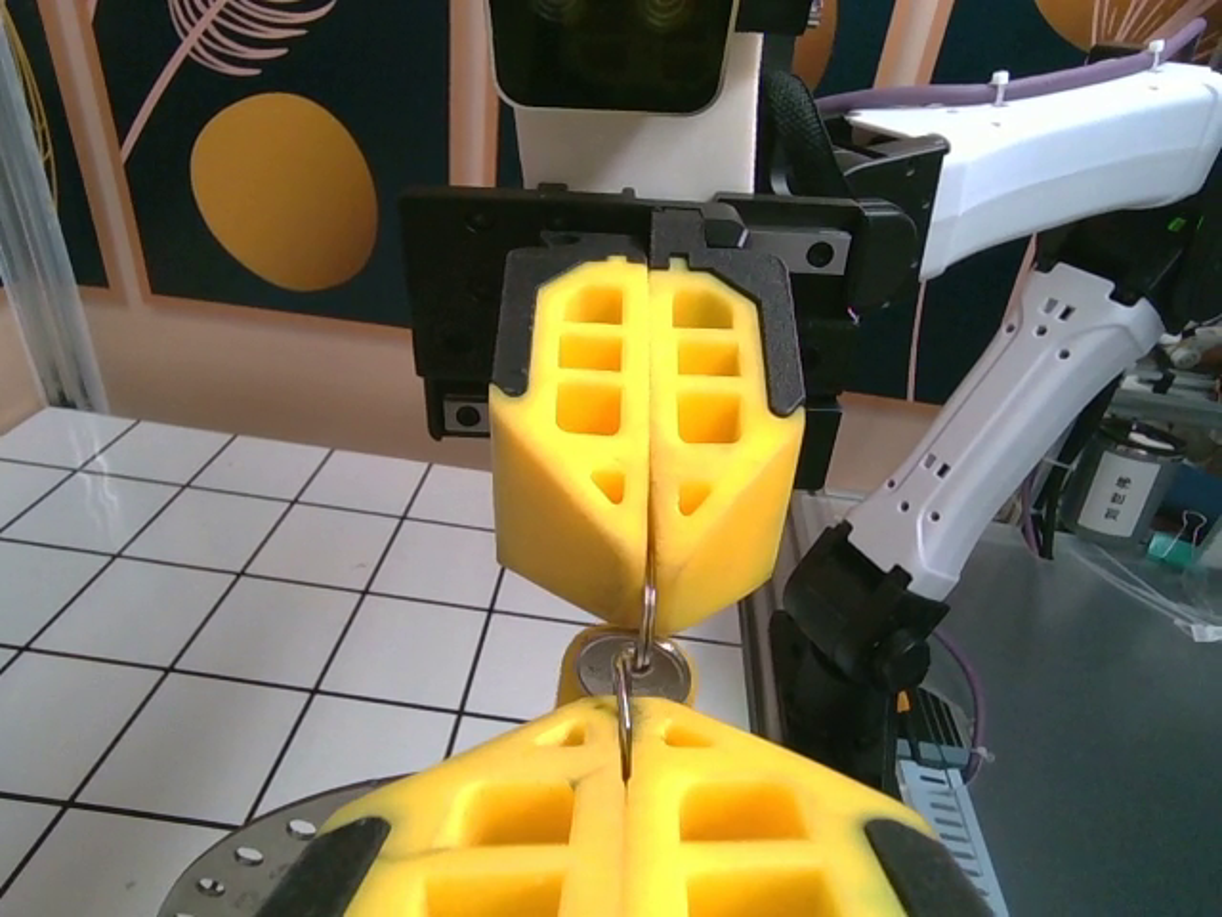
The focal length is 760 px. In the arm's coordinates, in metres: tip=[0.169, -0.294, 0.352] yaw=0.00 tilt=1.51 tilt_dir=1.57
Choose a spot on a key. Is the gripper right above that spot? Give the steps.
Key: at (659, 671)
Where the gripper would land: below the picture
Gap right in the picture ≈ 0.007 m
Gap up in the picture ≈ 0.017 m
Picture right, in the arm's axes = (cos(yaw), sin(yaw)) = (cos(0.00), sin(0.00)) = (1.000, 0.000)
Picture up, in the arm's axes = (-sin(yaw), cos(yaw)) = (0.000, 1.000)
Move = gap right × picture right + gap up × picture up = 0.007 × (1.000, 0.000) + 0.017 × (0.000, 1.000) = (0.007, 0.017) m
New position = tip + move = (0.169, -0.294) + (0.007, 0.017) = (0.176, -0.277) m
Distance to move = √(0.007² + 0.017²) = 0.018 m
Lined up (within 0.02 m)? 0.018 < 0.02, so yes
